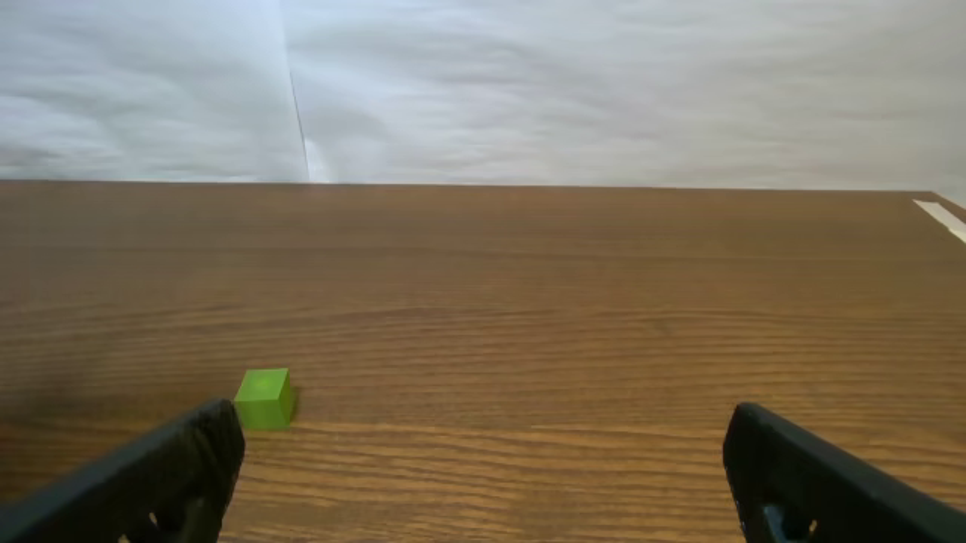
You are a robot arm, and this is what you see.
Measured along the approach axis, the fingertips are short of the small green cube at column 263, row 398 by 128 millimeters.
